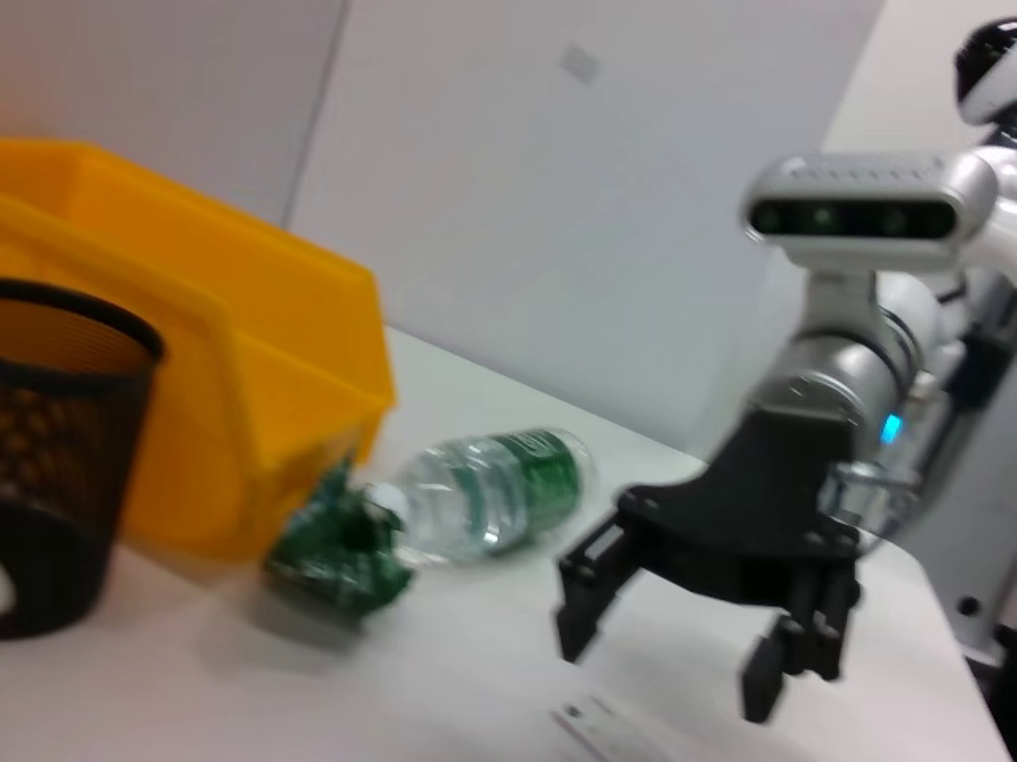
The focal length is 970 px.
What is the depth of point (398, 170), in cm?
83.6
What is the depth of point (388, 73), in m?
0.817
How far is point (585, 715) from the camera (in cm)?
42.3
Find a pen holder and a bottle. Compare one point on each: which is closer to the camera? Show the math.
Pen holder: at (56, 459), depth: about 32.9 cm
Bottle: at (491, 489), depth: about 50.3 cm
Depths: 32.9 < 50.3
Answer: pen holder
